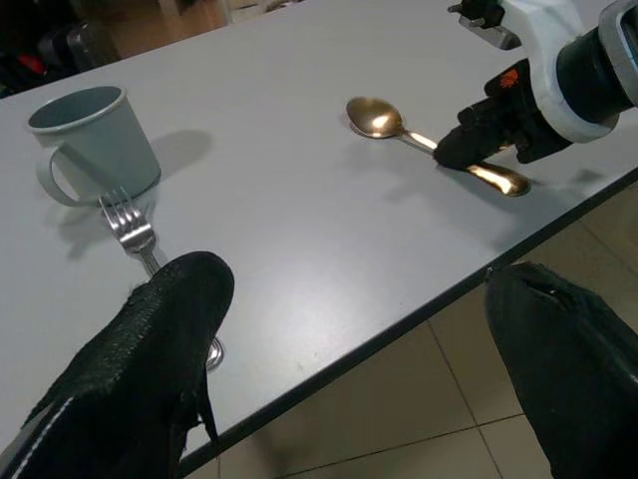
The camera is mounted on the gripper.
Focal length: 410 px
> Which has more distance from the camera: the spot at pixel <287, 307> or the spot at pixel <134, 259>?
spot at pixel <134, 259>
> Which has more distance from the camera: the spot at pixel <341, 272> or the spot at pixel <535, 321>?
spot at pixel <341, 272>
> Which has more distance from the camera: the spot at pixel <511, 368> or the spot at pixel <462, 120>?
spot at pixel <462, 120>
> How far does the spot at pixel <287, 307> sit from the spot at pixel <462, 120>? In cm, please. Digits only.
18.2
> What's the distance from my viewpoint to the spot at pixel <527, 303>? In cm, please. Digits only.
8.2
